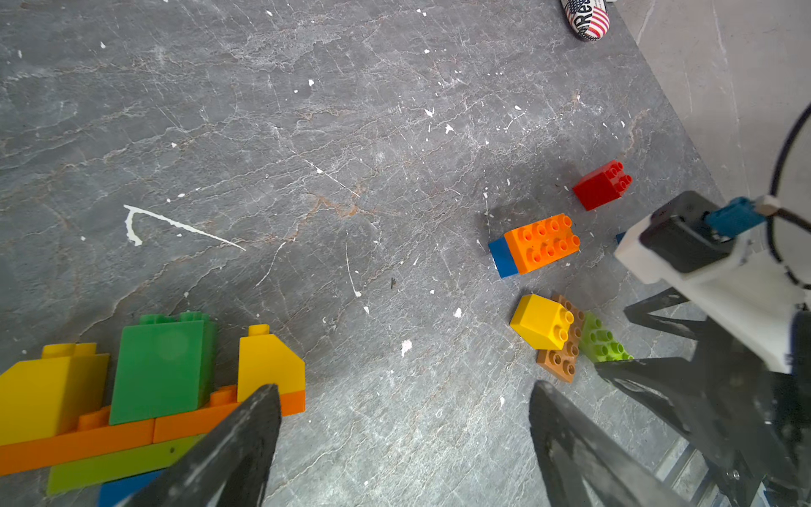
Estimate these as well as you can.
In which direction, leftward or rightward from the camera, would a sideways sweep of the blue block at [502, 266] bring it into contact with the green brick at [164, 370]?
=> leftward
Suppose the red cube at [604, 185] is rotated so it points at the green brick at [164, 370]. Does it then point right or left in the camera's view?
=> left
If this image is rotated 90 degrees counterclockwise, would the red cube at [604, 185] end up below or above the gripper?
=> above
Moving straight from the camera at a steady speed, which of the green brick at [164, 370] or the blue block at [502, 266] would be reached later?
=> the blue block
If this scene were split into depth-ordered layers for compositing, would the layer for the green brick at [164, 370] sit below the layer for the red cube at [604, 185]?
=> no
